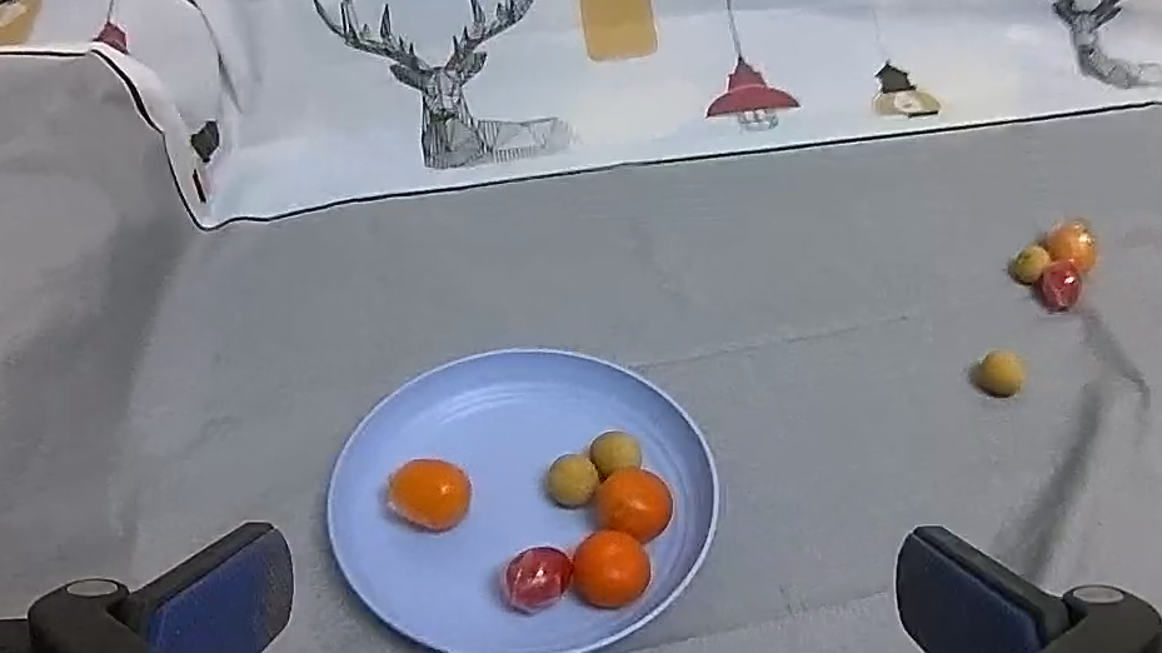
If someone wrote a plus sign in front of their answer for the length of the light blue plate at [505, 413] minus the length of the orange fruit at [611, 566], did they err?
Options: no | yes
no
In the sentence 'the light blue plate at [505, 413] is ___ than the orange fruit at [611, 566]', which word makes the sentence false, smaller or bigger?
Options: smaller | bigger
smaller
